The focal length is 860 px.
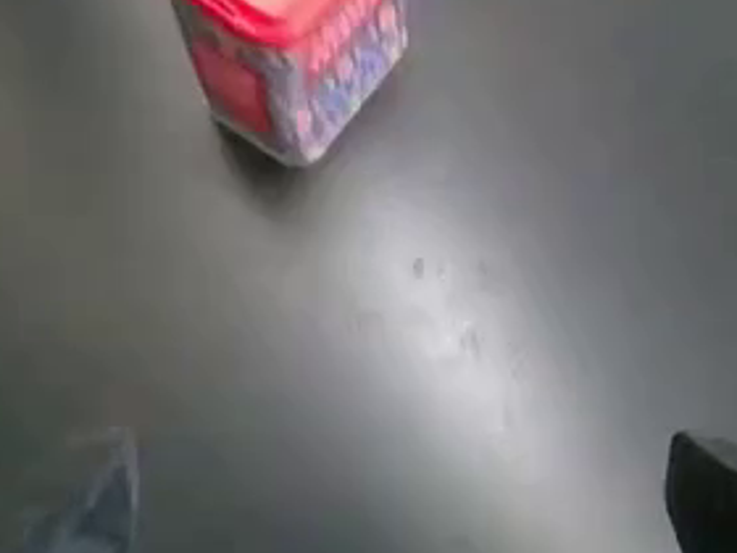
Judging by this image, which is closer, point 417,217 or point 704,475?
point 704,475

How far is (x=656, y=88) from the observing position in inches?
11.94

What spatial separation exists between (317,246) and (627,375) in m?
0.108

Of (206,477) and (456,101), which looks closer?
(206,477)

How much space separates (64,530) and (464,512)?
7.66 inches

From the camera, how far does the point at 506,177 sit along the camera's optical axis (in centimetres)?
29.3

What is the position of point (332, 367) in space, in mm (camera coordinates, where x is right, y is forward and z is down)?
(-12, 273, 29)

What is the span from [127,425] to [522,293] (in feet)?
0.438

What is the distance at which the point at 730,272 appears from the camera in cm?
28.4

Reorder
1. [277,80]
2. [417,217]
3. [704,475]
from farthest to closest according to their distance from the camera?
[417,217]
[277,80]
[704,475]

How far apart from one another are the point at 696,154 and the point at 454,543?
153mm

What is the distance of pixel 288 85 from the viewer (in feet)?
0.782

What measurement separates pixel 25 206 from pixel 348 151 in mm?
112

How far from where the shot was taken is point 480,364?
27.4 cm

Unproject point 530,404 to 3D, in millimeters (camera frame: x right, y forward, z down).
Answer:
(51, 270, 40)

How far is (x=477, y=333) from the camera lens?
277 mm

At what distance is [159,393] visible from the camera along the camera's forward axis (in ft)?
0.886

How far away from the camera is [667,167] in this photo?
29.5 cm

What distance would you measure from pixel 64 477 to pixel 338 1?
0.169 meters

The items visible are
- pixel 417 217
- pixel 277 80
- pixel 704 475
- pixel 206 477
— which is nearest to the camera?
pixel 704 475

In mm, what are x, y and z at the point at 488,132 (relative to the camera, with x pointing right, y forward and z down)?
(41, 298, -49)

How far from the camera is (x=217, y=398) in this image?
10.62 inches

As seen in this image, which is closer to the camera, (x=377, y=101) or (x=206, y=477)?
(x=206, y=477)
